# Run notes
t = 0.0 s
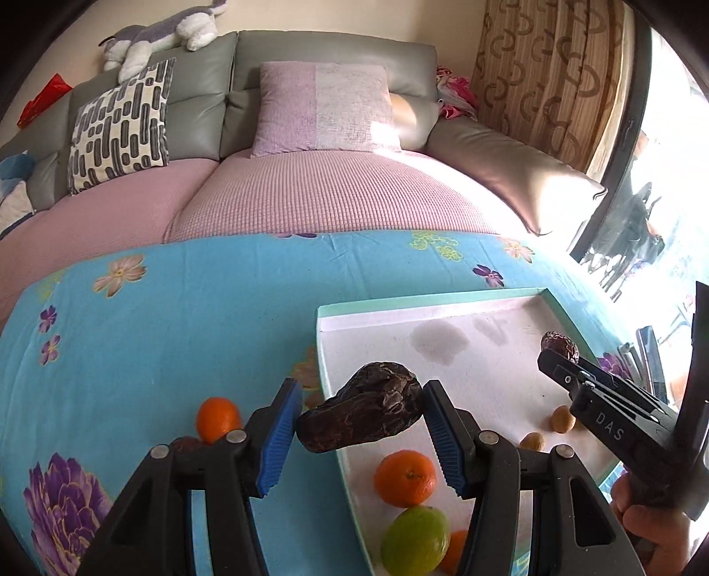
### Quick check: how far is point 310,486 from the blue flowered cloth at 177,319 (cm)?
19.8 cm

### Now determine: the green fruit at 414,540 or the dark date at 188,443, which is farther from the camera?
The dark date

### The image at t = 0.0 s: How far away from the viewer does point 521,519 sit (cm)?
13.8 cm

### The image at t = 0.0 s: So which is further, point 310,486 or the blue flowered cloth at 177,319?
The blue flowered cloth at 177,319

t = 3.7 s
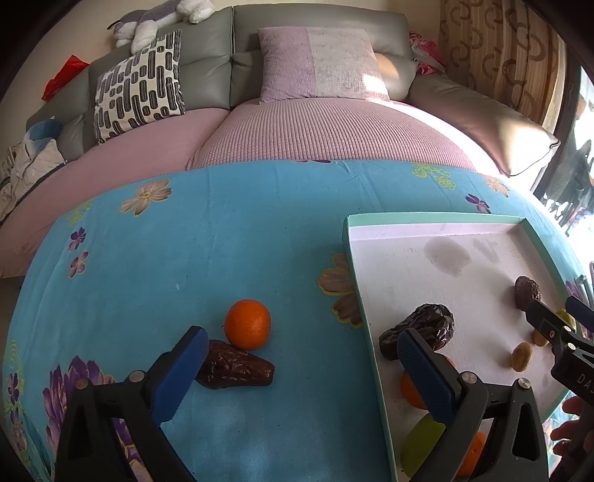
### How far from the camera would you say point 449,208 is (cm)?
25.0 cm

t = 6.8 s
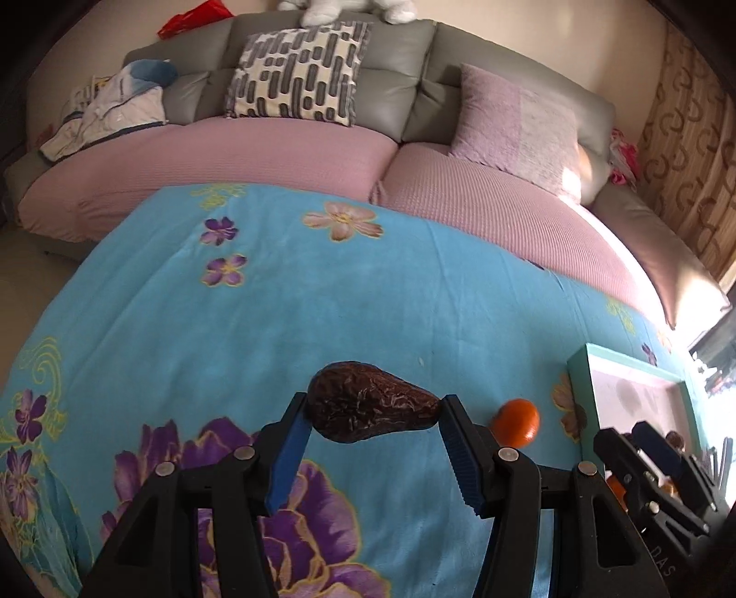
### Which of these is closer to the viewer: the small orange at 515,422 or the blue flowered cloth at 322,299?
The small orange

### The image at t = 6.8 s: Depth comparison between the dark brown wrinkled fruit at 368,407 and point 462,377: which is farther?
Point 462,377

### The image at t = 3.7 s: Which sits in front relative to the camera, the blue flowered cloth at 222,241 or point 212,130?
The blue flowered cloth at 222,241

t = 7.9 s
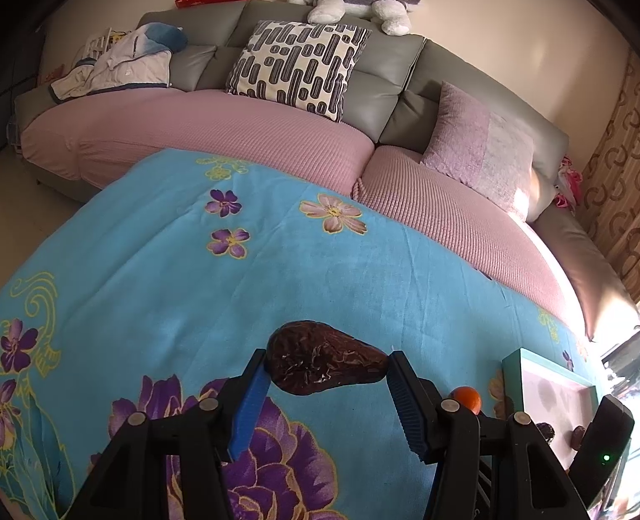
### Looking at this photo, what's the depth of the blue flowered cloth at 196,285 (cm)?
19.7 cm

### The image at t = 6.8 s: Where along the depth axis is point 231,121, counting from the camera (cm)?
54.0 cm

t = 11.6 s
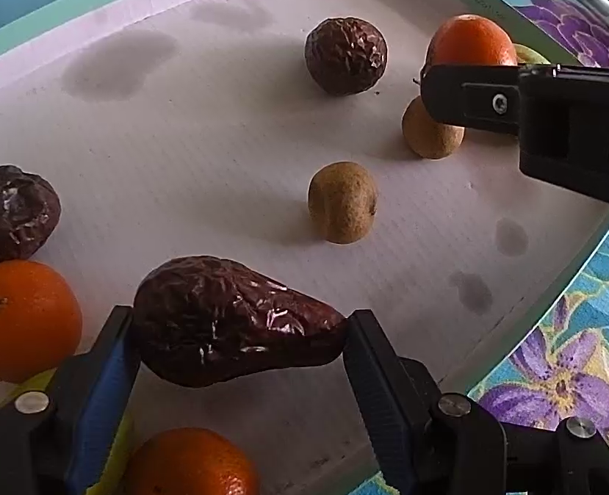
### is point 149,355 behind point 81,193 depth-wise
No

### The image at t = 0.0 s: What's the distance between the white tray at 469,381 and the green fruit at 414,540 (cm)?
14.9 cm

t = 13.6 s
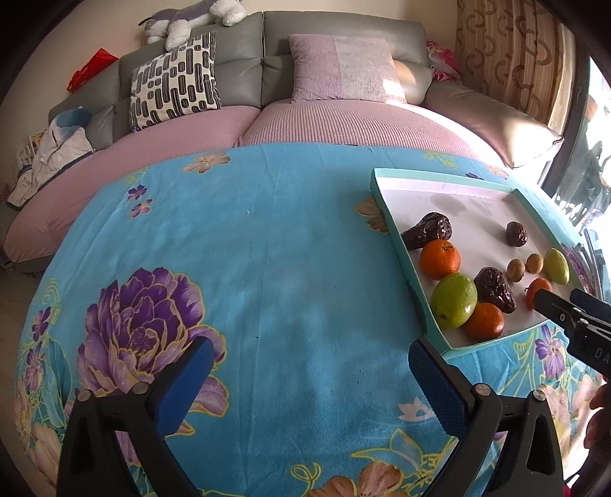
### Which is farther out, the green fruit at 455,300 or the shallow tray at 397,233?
The shallow tray

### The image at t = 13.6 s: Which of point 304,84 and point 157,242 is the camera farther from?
Point 304,84

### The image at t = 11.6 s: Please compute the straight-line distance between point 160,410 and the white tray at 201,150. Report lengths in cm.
10.0 cm

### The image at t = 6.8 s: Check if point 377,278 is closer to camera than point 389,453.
No

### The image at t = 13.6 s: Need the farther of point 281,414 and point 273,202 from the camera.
Point 273,202

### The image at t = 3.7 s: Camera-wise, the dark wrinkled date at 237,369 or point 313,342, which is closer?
The dark wrinkled date at 237,369

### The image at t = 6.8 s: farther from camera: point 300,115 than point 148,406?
Yes

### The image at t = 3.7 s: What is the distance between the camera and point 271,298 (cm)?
18.0 cm

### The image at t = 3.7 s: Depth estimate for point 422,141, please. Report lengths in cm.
38.1 cm

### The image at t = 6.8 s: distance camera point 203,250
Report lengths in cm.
23.1 cm

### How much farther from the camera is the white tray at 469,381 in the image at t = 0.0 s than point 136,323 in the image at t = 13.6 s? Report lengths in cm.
5.4 cm

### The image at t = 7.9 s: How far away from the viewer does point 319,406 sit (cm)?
16.0 cm

